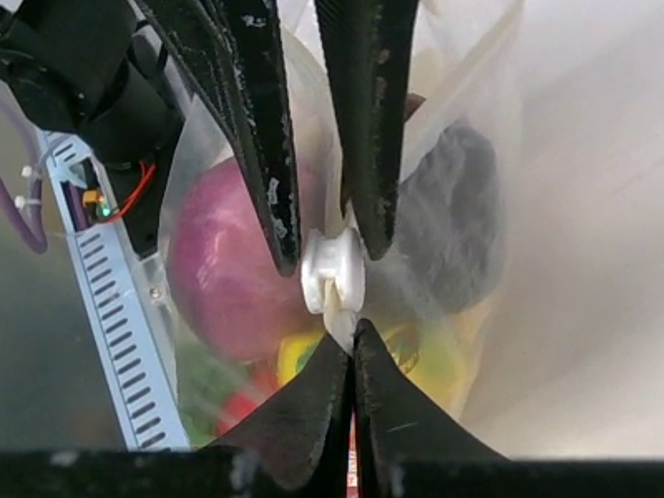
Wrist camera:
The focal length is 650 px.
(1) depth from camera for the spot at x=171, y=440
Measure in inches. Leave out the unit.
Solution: 16.1
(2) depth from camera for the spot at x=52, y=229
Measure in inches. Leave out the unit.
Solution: 20.4
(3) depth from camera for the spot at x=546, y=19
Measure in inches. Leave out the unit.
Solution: 17.4
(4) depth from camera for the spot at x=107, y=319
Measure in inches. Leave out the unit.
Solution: 18.4
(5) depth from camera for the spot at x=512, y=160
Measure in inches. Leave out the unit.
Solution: 15.8
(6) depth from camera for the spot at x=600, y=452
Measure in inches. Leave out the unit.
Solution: 12.4
